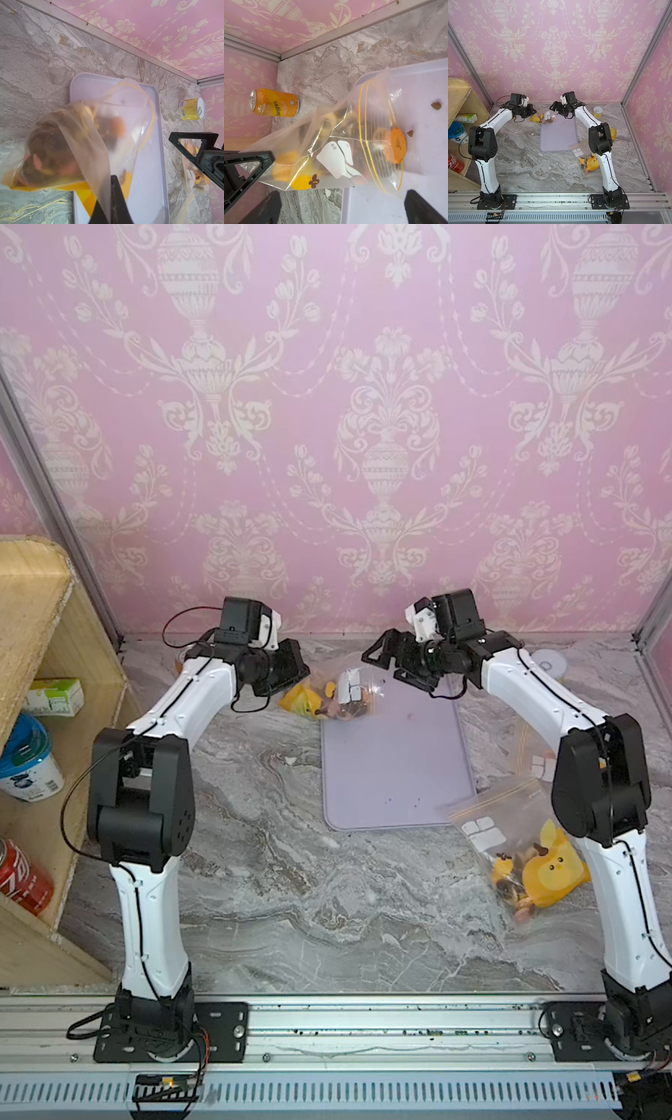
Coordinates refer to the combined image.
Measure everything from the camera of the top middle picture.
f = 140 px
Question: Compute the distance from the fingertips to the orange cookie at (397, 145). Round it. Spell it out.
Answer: eleven centimetres

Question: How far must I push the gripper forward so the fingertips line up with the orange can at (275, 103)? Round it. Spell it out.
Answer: twenty-eight centimetres

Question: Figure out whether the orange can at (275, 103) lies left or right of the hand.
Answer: left

